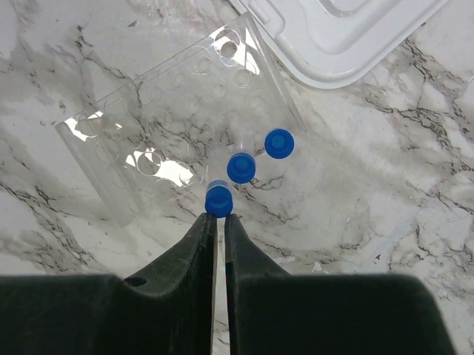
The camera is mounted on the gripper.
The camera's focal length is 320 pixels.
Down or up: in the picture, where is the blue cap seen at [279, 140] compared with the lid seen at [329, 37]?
down
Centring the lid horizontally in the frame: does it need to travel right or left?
left
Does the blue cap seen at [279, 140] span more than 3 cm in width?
no
